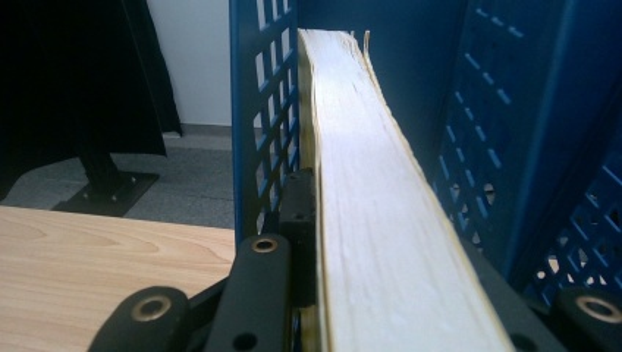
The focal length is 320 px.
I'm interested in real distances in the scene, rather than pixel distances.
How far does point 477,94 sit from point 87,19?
1.36m

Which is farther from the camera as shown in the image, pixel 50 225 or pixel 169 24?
pixel 169 24

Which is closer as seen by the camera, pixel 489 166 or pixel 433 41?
pixel 489 166

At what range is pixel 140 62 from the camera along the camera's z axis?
44.63 inches

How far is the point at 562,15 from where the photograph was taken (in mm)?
74

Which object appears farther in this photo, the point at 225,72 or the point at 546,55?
the point at 225,72

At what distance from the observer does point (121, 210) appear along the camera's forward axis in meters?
1.37

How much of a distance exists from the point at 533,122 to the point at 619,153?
11.8 centimetres

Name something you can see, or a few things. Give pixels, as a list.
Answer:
- book (367,206)

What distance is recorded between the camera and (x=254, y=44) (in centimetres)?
10.2

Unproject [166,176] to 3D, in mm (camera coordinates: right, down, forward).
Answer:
(-727, 6, 1608)

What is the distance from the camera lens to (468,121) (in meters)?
0.13

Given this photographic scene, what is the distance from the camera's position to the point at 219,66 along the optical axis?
1653 millimetres

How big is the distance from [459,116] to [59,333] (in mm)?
352

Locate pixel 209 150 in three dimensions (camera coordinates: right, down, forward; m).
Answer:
(-0.576, -0.144, 1.812)

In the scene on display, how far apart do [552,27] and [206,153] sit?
183.5cm

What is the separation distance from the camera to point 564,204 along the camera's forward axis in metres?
0.19

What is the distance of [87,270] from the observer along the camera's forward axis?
327 millimetres
